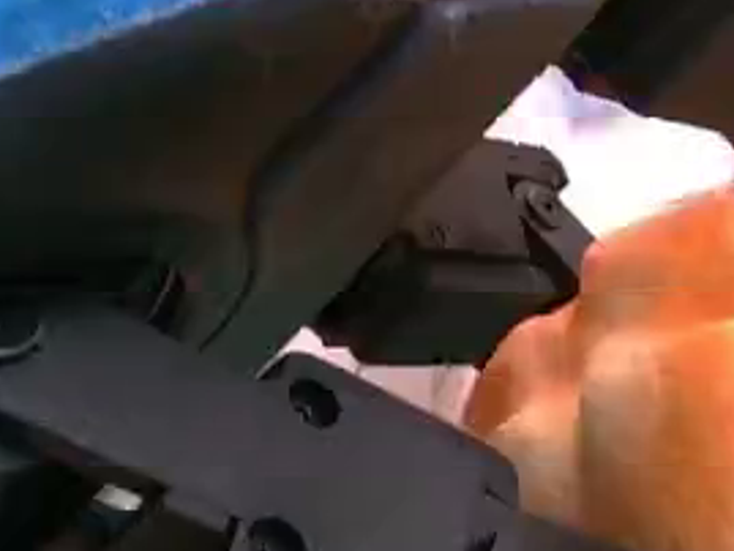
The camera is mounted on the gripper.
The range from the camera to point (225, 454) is 7.1 centimeters.
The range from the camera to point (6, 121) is 5.9 centimeters.
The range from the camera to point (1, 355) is 6.6 centimeters.
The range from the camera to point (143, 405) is 6.9 centimeters.
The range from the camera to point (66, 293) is 7.0 centimeters.
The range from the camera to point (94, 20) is 5.8 centimeters.
